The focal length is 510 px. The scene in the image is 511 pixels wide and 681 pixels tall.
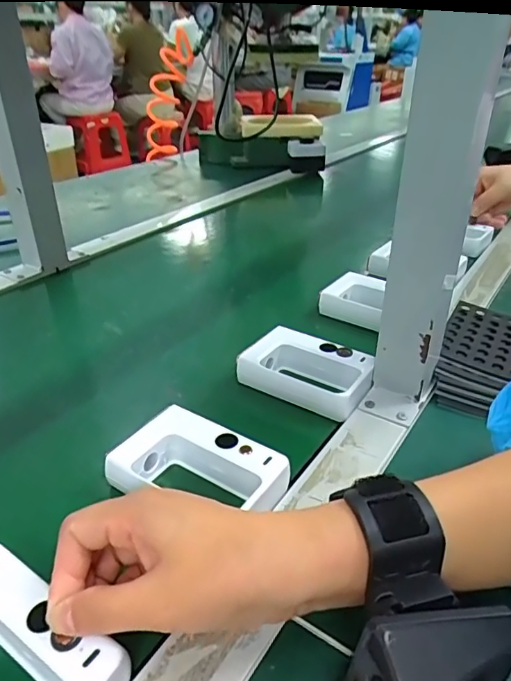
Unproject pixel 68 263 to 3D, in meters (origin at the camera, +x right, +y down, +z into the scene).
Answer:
(-0.212, -0.088, 0.577)

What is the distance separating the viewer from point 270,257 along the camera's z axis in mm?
999

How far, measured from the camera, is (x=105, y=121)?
2017 millimetres

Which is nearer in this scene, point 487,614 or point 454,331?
point 487,614

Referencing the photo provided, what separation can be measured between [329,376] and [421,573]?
0.675 feet

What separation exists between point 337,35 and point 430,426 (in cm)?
173.9

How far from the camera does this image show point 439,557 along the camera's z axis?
0.216 metres

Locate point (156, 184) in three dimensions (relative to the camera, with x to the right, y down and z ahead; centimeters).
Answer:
(-18.5, -29.3, 95.4)

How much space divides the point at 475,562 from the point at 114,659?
0.537 ft

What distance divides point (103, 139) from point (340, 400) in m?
2.066

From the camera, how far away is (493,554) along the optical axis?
233 millimetres

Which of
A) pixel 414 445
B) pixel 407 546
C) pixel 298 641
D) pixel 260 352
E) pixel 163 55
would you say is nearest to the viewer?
pixel 407 546

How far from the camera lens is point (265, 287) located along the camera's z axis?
1.031 meters

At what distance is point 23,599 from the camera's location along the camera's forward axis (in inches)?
9.00

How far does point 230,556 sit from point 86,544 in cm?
7.0

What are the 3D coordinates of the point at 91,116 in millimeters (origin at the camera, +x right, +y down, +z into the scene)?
(-634, -868, 1973)

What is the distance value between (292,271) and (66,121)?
1.500 meters

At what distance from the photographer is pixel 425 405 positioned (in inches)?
14.99

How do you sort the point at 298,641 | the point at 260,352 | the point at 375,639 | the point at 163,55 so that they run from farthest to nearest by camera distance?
the point at 163,55 > the point at 260,352 > the point at 298,641 > the point at 375,639

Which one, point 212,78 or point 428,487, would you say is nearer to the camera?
point 428,487

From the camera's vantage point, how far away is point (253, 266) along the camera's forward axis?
1014mm

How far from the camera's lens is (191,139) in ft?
3.036

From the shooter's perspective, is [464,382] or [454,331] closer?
[464,382]
